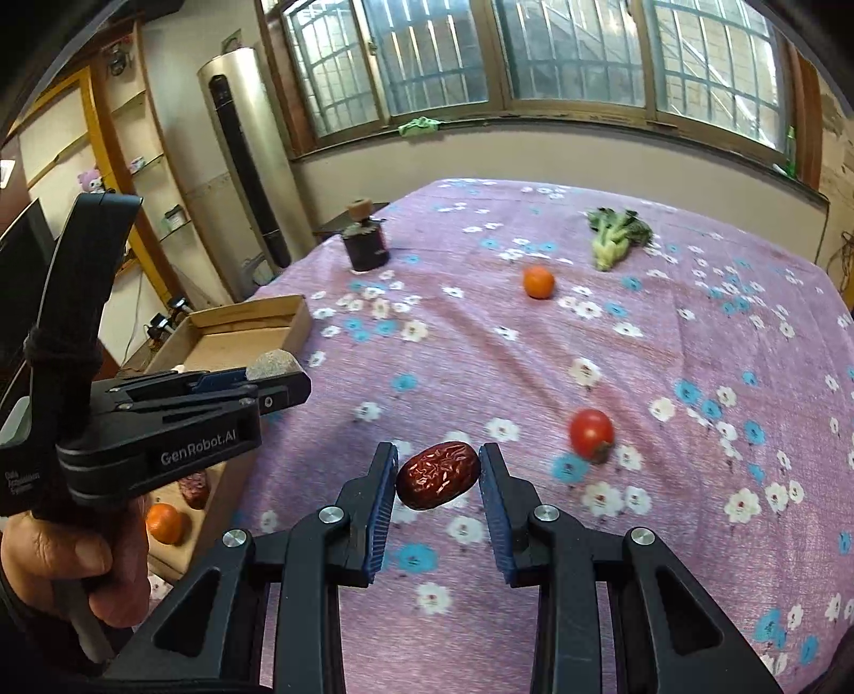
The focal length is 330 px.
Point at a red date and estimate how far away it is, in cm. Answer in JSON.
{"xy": [437, 475], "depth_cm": 10.9}
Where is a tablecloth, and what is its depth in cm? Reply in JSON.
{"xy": [694, 347], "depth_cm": 22.6}
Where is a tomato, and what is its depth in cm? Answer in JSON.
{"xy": [591, 434], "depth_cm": 17.4}
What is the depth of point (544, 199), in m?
0.510
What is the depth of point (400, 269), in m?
0.400
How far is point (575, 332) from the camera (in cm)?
25.8
